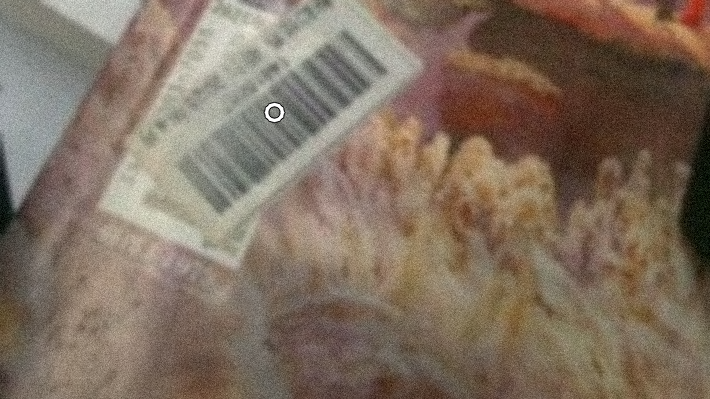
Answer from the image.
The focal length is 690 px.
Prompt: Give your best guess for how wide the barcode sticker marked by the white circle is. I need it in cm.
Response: 1.8

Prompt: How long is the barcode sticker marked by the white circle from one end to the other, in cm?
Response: 3.7

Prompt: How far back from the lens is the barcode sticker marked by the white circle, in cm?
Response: 8.9

